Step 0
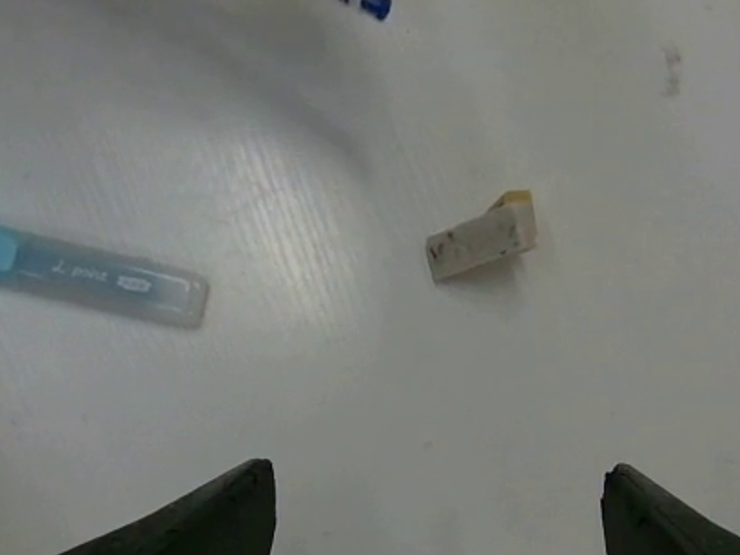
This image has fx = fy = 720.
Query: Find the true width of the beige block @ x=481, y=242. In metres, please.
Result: 0.022 m
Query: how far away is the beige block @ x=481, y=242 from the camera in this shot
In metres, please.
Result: 0.311 m
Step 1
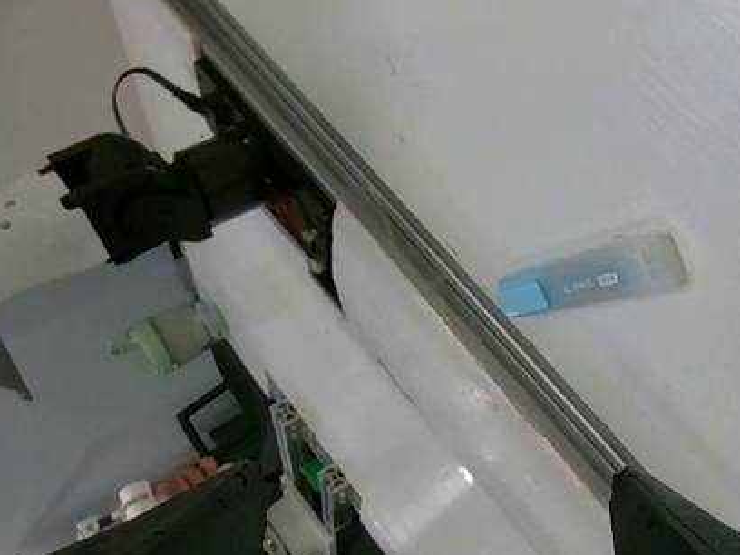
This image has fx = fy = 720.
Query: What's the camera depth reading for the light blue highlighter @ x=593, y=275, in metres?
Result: 0.304 m
